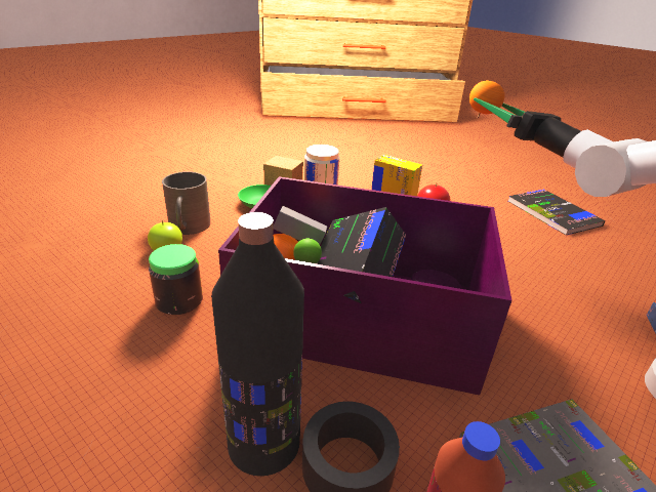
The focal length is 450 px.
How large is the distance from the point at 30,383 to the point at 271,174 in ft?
2.233

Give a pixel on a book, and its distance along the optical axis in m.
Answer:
(556, 211), 1.114 m

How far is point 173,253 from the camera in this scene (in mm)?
727

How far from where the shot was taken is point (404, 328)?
1.985 ft

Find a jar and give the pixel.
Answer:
(322, 164)

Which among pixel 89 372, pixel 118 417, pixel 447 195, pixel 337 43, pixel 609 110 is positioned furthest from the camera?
pixel 609 110

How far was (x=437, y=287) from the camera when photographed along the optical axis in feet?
1.840

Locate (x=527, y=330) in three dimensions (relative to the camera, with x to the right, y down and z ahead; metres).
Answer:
(0.334, 0.142, 0.757)

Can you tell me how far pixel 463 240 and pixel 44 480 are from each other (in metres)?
0.686

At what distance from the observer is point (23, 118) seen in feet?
5.106

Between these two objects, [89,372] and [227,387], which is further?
[89,372]

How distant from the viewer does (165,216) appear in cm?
102.3

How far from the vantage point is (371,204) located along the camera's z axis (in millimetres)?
805

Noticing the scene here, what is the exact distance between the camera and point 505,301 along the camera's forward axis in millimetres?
549

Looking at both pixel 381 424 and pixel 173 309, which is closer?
pixel 381 424

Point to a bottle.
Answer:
(259, 350)

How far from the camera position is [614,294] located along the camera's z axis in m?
0.857

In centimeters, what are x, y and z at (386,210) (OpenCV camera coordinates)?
(8.9, -5.4, 68.5)

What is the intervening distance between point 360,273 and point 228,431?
0.793ft

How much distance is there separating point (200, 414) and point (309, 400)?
143 mm
